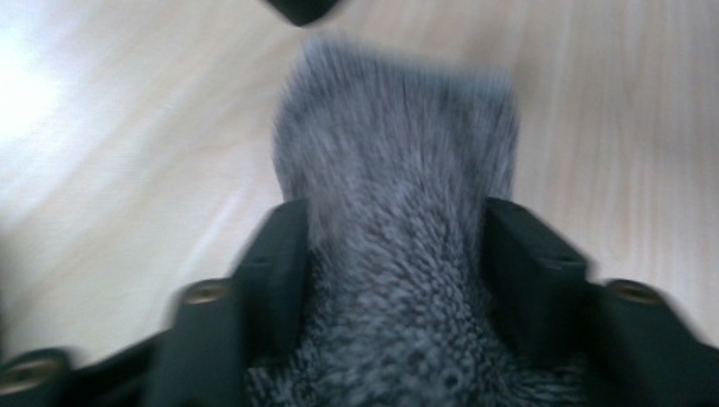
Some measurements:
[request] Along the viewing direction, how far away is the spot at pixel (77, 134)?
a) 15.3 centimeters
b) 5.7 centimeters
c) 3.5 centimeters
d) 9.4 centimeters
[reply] a
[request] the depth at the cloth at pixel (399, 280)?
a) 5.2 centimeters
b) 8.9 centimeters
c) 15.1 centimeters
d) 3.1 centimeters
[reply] b
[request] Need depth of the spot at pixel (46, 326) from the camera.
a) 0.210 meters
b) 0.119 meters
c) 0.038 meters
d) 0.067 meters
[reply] b
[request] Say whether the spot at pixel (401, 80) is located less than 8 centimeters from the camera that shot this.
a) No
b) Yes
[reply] a
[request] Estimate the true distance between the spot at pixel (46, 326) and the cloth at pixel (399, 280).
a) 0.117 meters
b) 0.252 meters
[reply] a
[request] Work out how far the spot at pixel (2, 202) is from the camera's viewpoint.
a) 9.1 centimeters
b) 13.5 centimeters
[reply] b
